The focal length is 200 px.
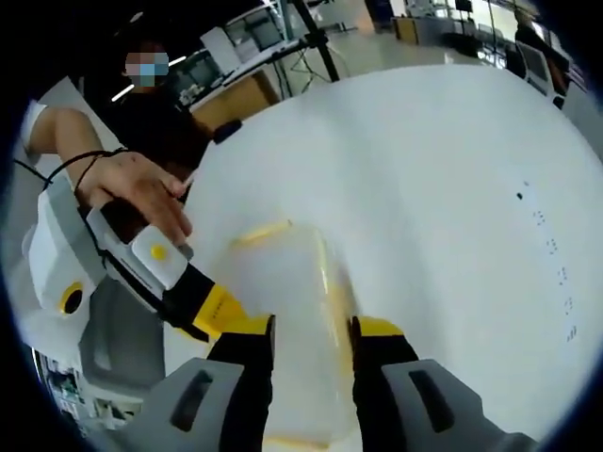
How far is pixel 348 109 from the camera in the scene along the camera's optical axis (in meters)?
0.34

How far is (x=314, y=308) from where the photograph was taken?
0.624ft

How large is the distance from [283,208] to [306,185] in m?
0.05

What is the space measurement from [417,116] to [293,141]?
23.3 cm

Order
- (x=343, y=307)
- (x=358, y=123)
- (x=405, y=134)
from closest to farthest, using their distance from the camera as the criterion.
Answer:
(x=343, y=307) → (x=405, y=134) → (x=358, y=123)

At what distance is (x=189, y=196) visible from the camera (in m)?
0.41

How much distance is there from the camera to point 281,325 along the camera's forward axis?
0.19m

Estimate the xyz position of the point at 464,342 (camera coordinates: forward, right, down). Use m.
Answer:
(0.118, 0.140, 0.102)

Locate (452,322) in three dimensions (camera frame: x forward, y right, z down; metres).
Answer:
(0.133, 0.130, 0.085)

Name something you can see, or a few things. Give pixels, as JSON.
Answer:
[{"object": "person", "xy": [151, 104]}]

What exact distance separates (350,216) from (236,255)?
0.16 metres

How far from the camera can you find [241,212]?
302mm

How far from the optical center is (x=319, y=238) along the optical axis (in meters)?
0.23

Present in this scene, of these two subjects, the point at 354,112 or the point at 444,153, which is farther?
the point at 354,112

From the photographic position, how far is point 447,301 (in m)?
0.14

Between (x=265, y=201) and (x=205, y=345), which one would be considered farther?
(x=265, y=201)

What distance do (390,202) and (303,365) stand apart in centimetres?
20.0

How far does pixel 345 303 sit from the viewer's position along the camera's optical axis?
0.598ft
